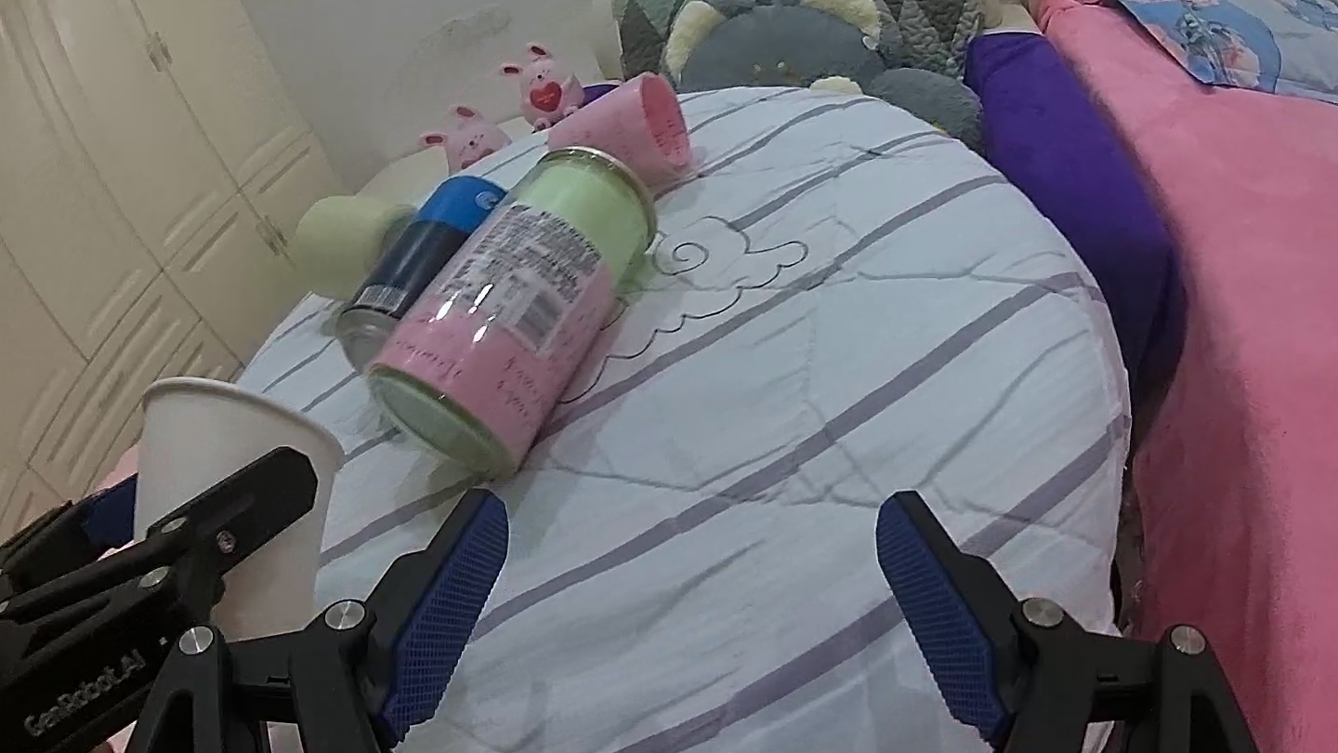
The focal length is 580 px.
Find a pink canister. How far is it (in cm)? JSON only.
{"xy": [475, 369], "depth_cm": 17.4}
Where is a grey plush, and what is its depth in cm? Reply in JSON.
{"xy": [784, 42], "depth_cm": 75.9}
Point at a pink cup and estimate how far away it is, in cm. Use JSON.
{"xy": [635, 122], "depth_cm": 28.8}
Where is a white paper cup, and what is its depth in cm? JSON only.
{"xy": [201, 428], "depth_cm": 10.7}
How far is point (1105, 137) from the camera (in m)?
0.46
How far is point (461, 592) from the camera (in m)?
0.09
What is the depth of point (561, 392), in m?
0.22
